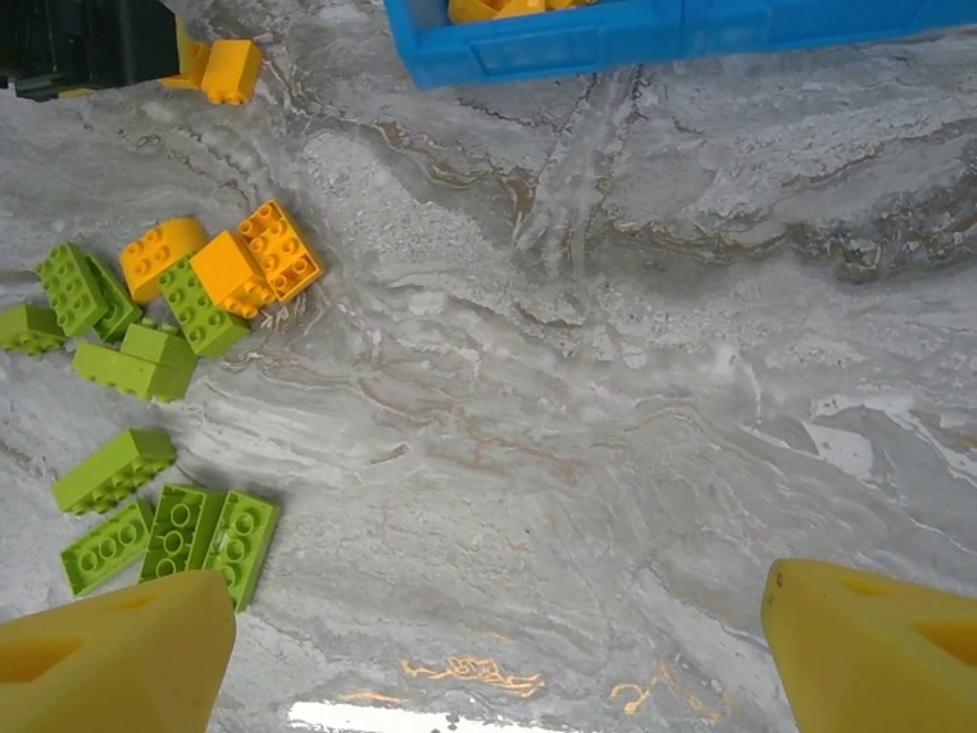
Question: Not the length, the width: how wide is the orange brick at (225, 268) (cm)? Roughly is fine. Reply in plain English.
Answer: Around 3 cm across.

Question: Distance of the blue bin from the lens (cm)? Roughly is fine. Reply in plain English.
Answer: Maybe 31 cm.

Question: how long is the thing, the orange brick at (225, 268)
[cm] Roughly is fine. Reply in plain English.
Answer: Looks like 5 cm.

